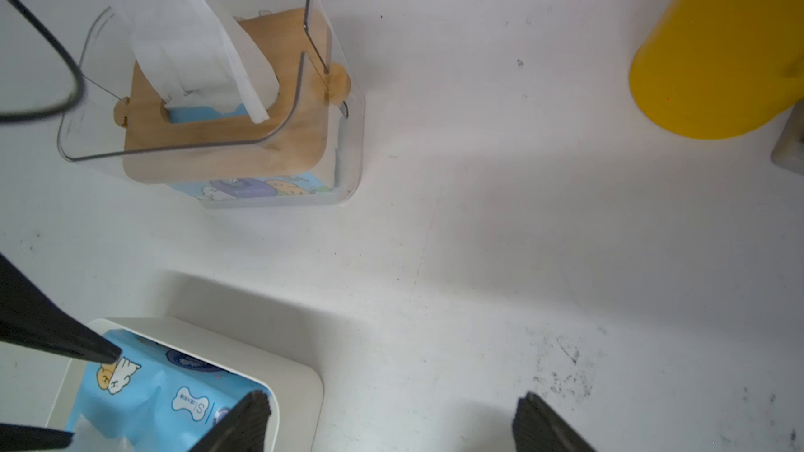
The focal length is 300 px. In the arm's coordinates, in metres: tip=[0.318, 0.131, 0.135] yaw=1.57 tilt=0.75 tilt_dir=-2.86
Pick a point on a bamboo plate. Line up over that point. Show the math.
Bamboo plate: pixel (226, 107)
Going straight down, the gripper lands at: (431, 358)
Gap right in the picture ≈ -0.142 m
Gap up in the picture ≈ 0.170 m
Picture right, in the arm's axes = (cos(yaw), sin(yaw)) = (cos(1.57), sin(1.57)) = (0.001, 1.000)
Picture up, in the arm's axes = (-sin(yaw), cos(yaw)) = (-1.000, 0.001)
Move = gap right × picture right + gap up × picture up = -0.142 × (0.001, 1.000) + 0.170 × (-1.000, 0.001) = (-0.170, -0.142) m
New position = tip + move = (0.318, 0.131) + (-0.170, -0.142) = (0.148, -0.011) m
Distance to move = √((-0.170)² + (-0.142)²) = 0.222 m
Lined up before moving (within 0.02 m)? 0.222 ≥ 0.02, so no
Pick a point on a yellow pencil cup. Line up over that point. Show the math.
Yellow pencil cup: pixel (719, 56)
Going straight down, the gripper lands at: (431, 358)
Gap right in the picture ≈ 0.169 m
Gap up in the picture ≈ 0.159 m
Picture right, in the arm's axes = (cos(yaw), sin(yaw)) = (cos(1.57), sin(1.57)) = (0.001, 1.000)
Picture up, in the arm's axes = (-sin(yaw), cos(yaw)) = (-1.000, 0.001)
Move = gap right × picture right + gap up × picture up = 0.169 × (0.001, 1.000) + 0.159 × (-1.000, 0.001) = (-0.159, 0.169) m
New position = tip + move = (0.318, 0.131) + (-0.159, 0.169) = (0.159, 0.300) m
Distance to move = √((-0.159)² + 0.169²) = 0.232 m
Lined up before moving (within 0.02 m)? 0.232 ≥ 0.02, so no
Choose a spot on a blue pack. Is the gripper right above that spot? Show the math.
Blue pack: pixel (146, 399)
Going straight down, the gripper lands at: (431, 358)
Gap right in the picture ≈ -0.168 m
Gap up in the picture ≈ -0.020 m
Picture right, in the arm's axes = (cos(yaw), sin(yaw)) = (cos(1.57), sin(1.57)) = (0.001, 1.000)
Picture up, in the arm's axes = (-sin(yaw), cos(yaw)) = (-1.000, 0.001)
Move = gap right × picture right + gap up × picture up = -0.168 × (0.001, 1.000) + (-0.020) × (-1.000, 0.001) = (0.020, -0.168) m
New position = tip + move = (0.318, 0.131) + (0.020, -0.168) = (0.338, -0.037) m
Distance to move = √(0.020² + (-0.168)²) = 0.169 m
Lined up (within 0.02 m)? 0.169 ≥ 0.02, so no
